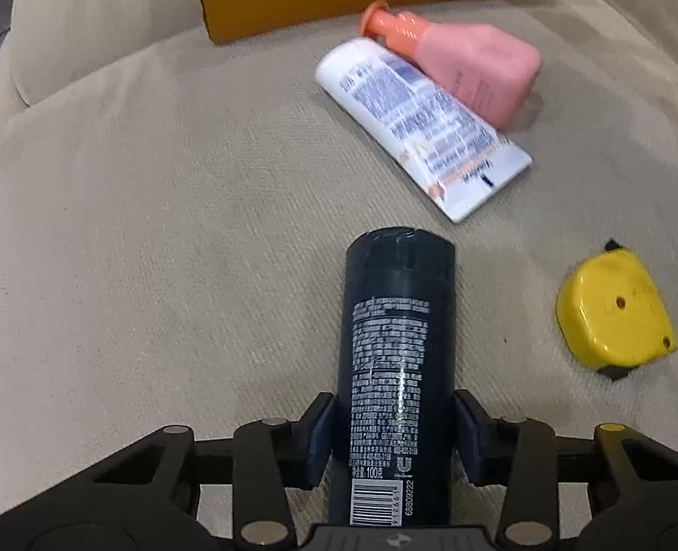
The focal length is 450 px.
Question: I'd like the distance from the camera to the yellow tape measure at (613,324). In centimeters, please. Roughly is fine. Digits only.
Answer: 14

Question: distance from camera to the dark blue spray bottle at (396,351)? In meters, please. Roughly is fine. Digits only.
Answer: 0.13

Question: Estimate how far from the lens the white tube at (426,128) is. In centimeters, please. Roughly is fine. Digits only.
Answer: 18

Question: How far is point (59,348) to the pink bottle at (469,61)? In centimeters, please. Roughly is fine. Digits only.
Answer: 22

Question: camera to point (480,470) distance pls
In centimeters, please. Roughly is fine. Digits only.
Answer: 9

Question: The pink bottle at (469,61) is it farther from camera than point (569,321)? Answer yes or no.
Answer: Yes

